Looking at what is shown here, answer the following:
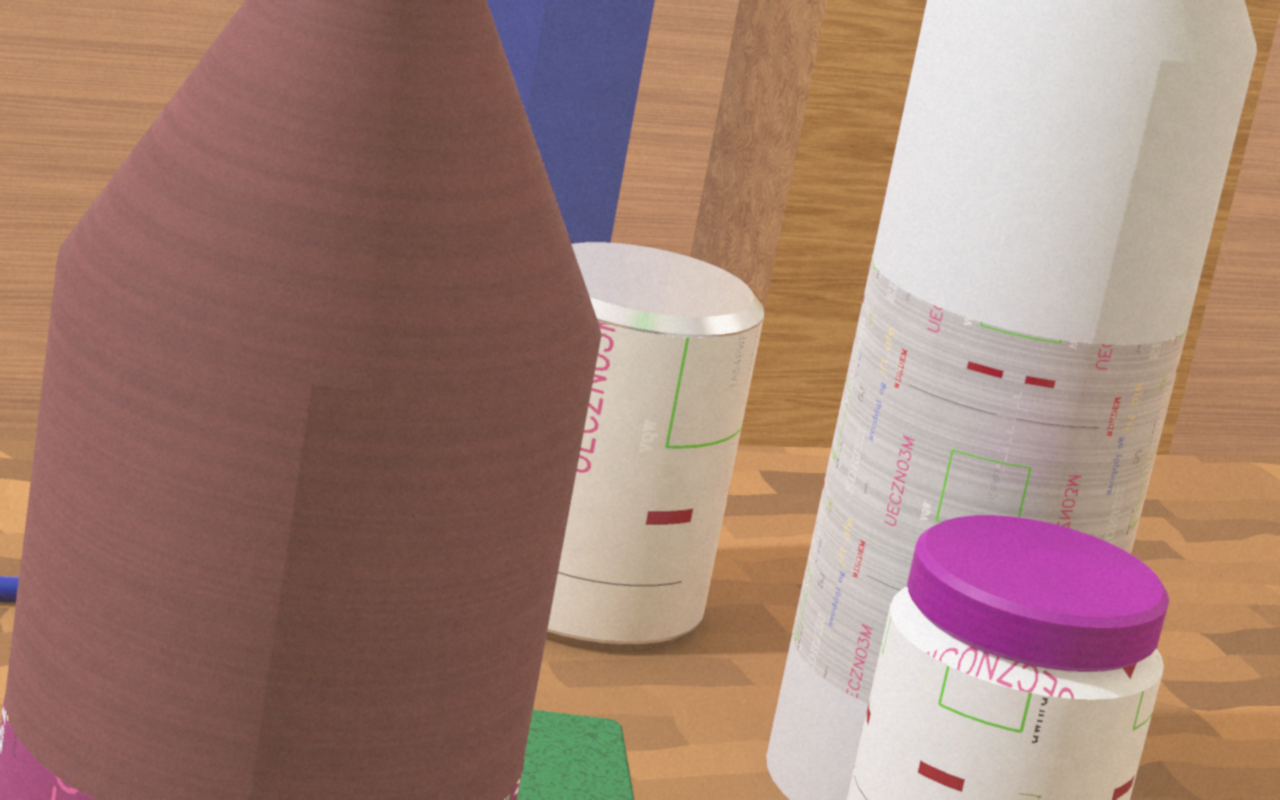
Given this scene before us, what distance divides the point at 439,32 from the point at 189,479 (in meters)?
0.077

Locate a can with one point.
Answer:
[654, 446]

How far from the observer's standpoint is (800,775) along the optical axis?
0.873 meters

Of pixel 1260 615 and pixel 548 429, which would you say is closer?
pixel 548 429

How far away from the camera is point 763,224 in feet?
7.941

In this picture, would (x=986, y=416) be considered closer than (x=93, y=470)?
No

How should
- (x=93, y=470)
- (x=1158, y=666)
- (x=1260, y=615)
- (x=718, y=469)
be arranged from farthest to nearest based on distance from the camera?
(x=1260, y=615)
(x=718, y=469)
(x=1158, y=666)
(x=93, y=470)

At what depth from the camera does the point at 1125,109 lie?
0.787m

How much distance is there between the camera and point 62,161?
11.187ft

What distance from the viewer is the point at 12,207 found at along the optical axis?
10.592 feet

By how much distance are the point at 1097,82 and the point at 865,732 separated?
6.94 inches

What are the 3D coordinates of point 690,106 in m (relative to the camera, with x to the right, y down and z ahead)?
(0.068, -0.393, 4.138)

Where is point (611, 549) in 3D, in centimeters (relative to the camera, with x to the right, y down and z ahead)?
(-0.9, 4.5, 93.5)

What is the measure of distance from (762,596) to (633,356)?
132mm

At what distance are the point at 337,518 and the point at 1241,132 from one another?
213.7cm

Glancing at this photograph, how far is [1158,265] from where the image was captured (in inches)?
31.85

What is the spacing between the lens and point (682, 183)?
3774 mm

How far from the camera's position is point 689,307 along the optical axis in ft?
3.036
